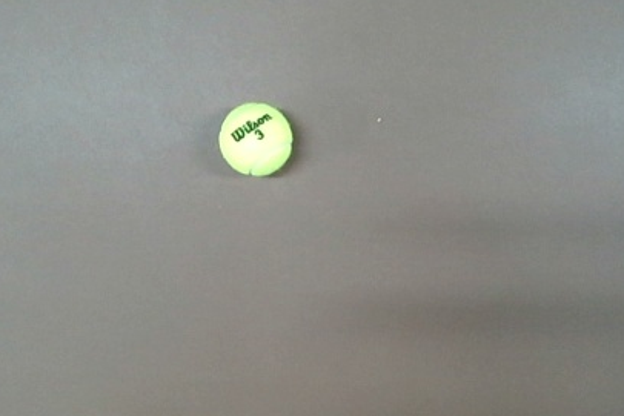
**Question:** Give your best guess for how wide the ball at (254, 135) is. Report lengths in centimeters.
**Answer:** 6.8

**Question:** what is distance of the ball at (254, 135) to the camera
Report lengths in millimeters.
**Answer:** 538

